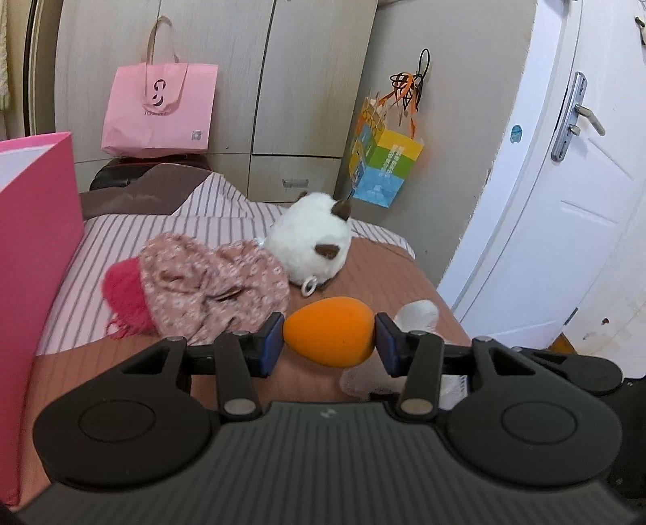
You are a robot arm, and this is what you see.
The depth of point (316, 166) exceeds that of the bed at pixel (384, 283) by 80 cm.
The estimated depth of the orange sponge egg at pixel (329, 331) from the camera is 14 cm.
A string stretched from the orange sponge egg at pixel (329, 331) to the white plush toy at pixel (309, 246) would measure 11 cm.
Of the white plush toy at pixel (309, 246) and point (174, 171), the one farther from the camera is point (174, 171).
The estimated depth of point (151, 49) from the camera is 62 cm.
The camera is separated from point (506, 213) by 56 cm.
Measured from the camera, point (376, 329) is 14 cm away.
